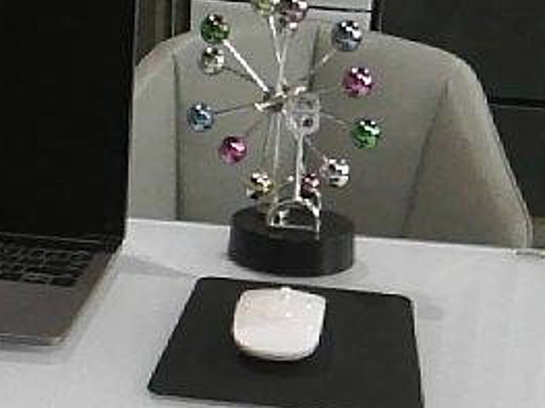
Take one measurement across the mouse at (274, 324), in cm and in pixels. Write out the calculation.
True size ≈ 5.6 cm
Opposite edges: (233, 324), (322, 324)
Size in pixels = 322 - 233 = 89 px
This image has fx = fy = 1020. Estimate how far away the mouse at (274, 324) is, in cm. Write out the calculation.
Distance = focal length * true size / size in pixels = 1020 * 5.6 / 89 = 64.2 cm
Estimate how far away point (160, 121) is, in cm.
103.2
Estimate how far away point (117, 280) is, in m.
0.76
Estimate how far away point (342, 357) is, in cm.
64.9
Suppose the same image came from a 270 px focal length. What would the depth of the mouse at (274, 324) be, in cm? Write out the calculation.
Distance = focal length * true size / size in pixels = 270 * 5.6 / 89 = 17.0 cm
